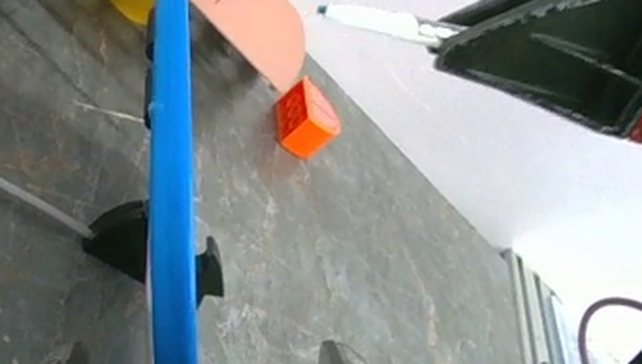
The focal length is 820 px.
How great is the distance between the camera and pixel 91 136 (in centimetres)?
43.4

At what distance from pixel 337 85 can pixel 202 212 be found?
398 mm

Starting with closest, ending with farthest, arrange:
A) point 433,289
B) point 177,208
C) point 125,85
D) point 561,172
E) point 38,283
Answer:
point 177,208, point 38,283, point 125,85, point 433,289, point 561,172

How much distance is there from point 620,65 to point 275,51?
0.568 feet

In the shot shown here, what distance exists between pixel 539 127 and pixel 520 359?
0.257 metres

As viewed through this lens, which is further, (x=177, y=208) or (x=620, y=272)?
(x=620, y=272)

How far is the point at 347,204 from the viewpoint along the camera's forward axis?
25.64 inches

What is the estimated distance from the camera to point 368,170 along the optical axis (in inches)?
29.16

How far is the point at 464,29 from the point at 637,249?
0.656 meters

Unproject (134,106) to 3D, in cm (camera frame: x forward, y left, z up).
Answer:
(48.9, 11.3, 4.5)

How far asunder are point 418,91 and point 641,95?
518mm

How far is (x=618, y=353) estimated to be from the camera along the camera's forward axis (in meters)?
0.965

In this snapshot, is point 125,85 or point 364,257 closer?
point 125,85

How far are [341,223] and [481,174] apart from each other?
31.9 centimetres

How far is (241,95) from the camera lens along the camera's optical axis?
63.0 cm

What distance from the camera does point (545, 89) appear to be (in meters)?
0.357

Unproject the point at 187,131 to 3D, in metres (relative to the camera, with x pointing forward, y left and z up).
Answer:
(0.115, 0.019, 0.007)

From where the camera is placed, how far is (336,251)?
1.899 feet

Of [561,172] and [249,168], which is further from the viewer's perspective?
[561,172]

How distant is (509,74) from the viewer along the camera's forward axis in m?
0.351

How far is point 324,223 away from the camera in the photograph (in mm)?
593

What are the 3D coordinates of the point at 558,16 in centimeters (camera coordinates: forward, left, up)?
(33.8, -9.0, 6.3)

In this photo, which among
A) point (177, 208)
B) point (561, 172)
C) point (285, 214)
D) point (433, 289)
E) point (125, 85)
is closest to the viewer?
point (177, 208)
